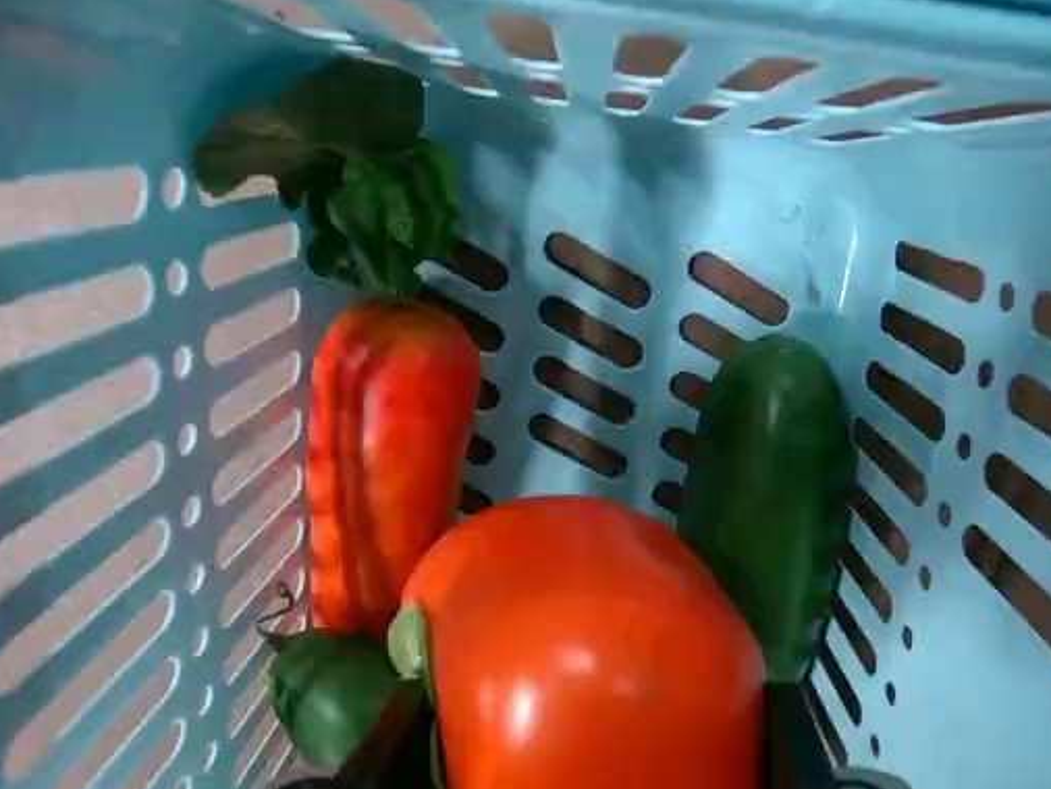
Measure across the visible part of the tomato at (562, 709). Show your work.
True size ≈ 5.4 cm
Edge pixels: (437, 709), (761, 709)
Apparent size = 761 − 437 = 324 px
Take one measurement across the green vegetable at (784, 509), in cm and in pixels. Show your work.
True size ≈ 4.8 cm
Edge pixels: (683, 489), (848, 522)
Apparent size = √((848 − 683)² + (522 − 489)²) = 168 px
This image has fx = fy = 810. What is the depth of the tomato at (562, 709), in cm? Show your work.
Distance = focal length × true size ÷ apparent size = 810 × 5.4 ÷ 324 = 13.5 cm
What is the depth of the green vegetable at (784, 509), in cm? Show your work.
Distance = focal length × true size ÷ apparent size = 810 × 4.8 ÷ 168 = 23.1 cm
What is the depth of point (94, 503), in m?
0.134
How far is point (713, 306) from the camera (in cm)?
23.4
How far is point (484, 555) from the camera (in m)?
0.144
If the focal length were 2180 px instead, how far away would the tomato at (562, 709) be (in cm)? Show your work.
Distance = focal length × true size ÷ apparent size = 2180 × 5.4 ÷ 324 = 36.3 cm
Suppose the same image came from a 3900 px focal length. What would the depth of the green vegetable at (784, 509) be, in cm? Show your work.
Distance = focal length × true size ÷ apparent size = 3900 × 4.8 ÷ 168 = 111.4 cm
